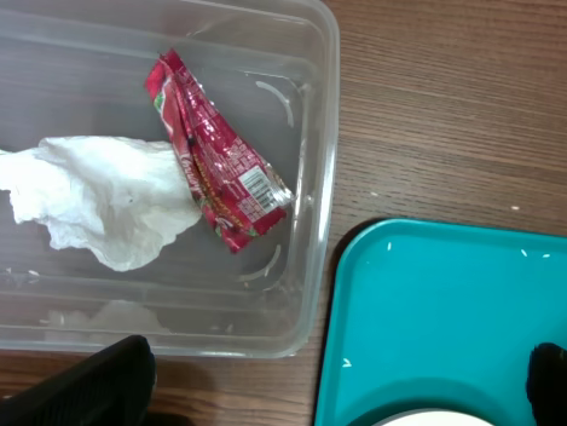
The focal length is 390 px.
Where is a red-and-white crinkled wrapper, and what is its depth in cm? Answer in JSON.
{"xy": [242, 195], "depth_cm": 27.9}
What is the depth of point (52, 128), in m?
0.276
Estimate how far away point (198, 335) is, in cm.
29.6
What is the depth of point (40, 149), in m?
0.245
